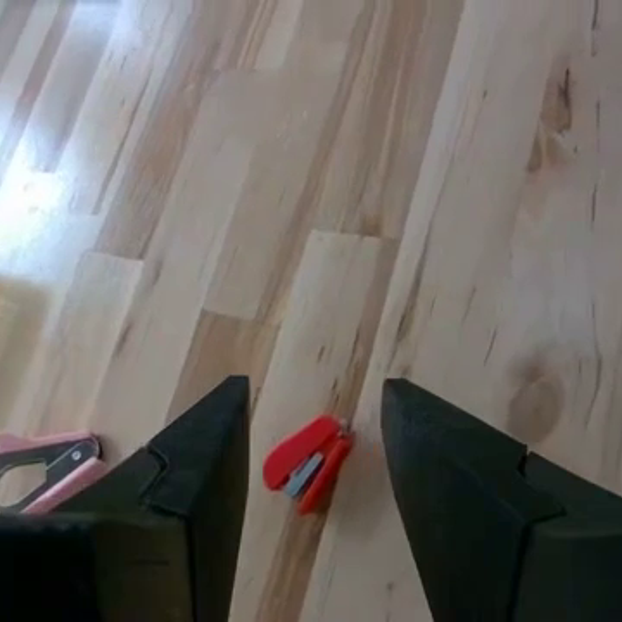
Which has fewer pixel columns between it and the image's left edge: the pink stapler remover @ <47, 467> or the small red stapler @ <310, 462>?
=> the pink stapler remover
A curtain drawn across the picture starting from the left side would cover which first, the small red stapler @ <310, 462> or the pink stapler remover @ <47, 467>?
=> the pink stapler remover
